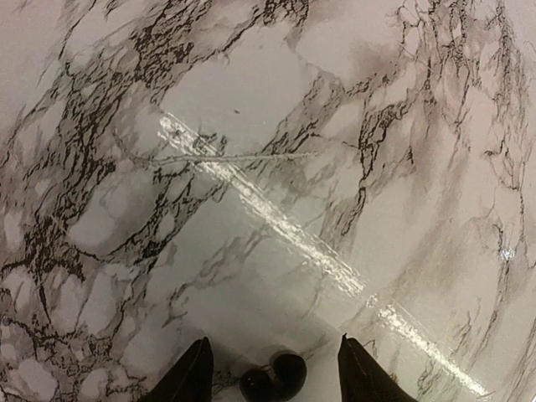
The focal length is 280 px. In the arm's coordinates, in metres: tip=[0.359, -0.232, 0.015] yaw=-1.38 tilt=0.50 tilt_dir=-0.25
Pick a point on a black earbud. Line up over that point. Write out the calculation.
Black earbud: at (257, 387)
Spot straight below the gripper: (271, 344)
Gap right in the image ≈ -0.006 m
Gap up in the image ≈ -0.016 m
Image right, in the arm's axes = (cos(yaw), sin(yaw)) = (cos(-1.38), sin(-1.38)) = (0.190, -0.982)
Image up, in the arm's axes = (-sin(yaw), cos(yaw)) = (0.982, 0.190)
Move = gap right × image right + gap up × image up = -0.006 × (0.190, -0.982) + (-0.016) × (0.982, 0.190) = (-0.017, 0.003) m
Goal = tip + move = (0.359, -0.232) + (-0.017, 0.003) = (0.342, -0.229) m
Distance to move = √((-0.017)² + 0.003²) = 0.017 m
Lined up before the move (within 0.02 m)? 0.017 < 0.02, so yes
